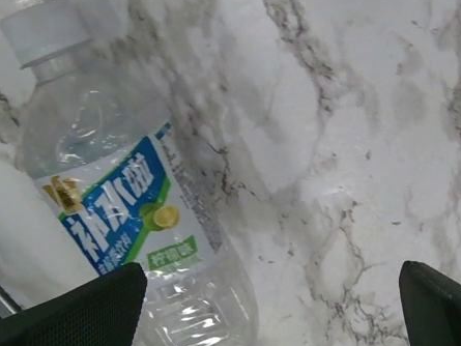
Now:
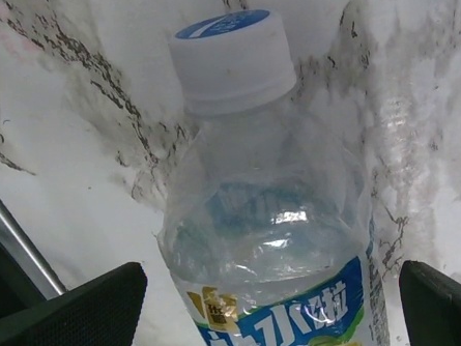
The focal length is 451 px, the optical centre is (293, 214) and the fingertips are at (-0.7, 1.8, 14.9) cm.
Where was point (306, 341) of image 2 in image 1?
[136, 212]
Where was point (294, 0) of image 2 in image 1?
[93, 1]
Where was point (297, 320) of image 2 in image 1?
[123, 193]
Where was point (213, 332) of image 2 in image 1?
[70, 217]
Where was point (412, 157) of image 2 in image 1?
[212, 100]
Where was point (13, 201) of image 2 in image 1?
out of view
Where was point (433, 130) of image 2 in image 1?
[218, 76]
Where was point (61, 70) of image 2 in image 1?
out of view
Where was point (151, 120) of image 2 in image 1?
[17, 103]
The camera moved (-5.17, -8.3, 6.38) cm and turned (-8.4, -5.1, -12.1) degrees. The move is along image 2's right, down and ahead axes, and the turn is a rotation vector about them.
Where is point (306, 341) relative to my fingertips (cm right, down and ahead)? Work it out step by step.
Same point in image 1: (136, 212)
Lens distortion: small
With the camera's turn undone = (136, 212) rotated by (8.4, 5.1, 12.1) degrees = (188, 118)
Disparity in y = 118 - 341 = -223 px
Pixels from centre = 118 - 214 = -96 px
Depth = (focal length * move down - pixels from centre * move ahead) / disparity = (451 * (-8.3) - (-96) * 6.38) / (-223) = (-3743.3 - (-612.48)) / (-223) = -3130.82 / (-223) = 14.0 cm
Right of the camera = (x - centre x) * depth / focal length = (306 - 293) * 14.0 / 451 = 0.4 cm
Down from the camera = (y - centre y) * depth / focal length = (341 - 214) * 14.0 / 451 = 3.9 cm
From the fingertips = (right, down, depth) - fingertips = (0.4, 3.9, 14.0) - (-0.7, 1.8, 14.9) = (1.1, 2.1, -0.9) cm
If I closed now, would that point be between the fingertips? yes
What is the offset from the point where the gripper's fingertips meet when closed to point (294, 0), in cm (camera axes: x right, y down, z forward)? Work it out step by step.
Same point in image 1: (93, 1)
Lens distortion: small
With the camera's turn undone = (93, 1) rotated by (8.4, 5.1, 12.1) degrees = (182, -114)
Disparity in y = -114 - 0 = -114 px
Pixels from centre = -114 - 214 = -328 px
Depth = (focal length * move down - pixels from centre * move ahead) / disparity = (451 * (-8.3) - (-328) * 6.38) / (-114) = (-3743.3 - (-2092.64)) / (-114) = -1650.66 / (-114) = 14.5 cm
Right of the camera = (x - centre x) * depth / focal length = (294 - 293) * 14.5 / 451 = 0.0 cm
Down from the camera = (y - centre y) * depth / focal length = (0 - 214) * 14.5 / 451 = -6.9 cm
From the fingertips = (right, down, depth) - fingertips = (0.0, -6.9, 14.5) - (-0.7, 1.8, 14.9) = (0.7, -8.7, -0.4) cm
If I closed now, would that point be between the fingertips? no
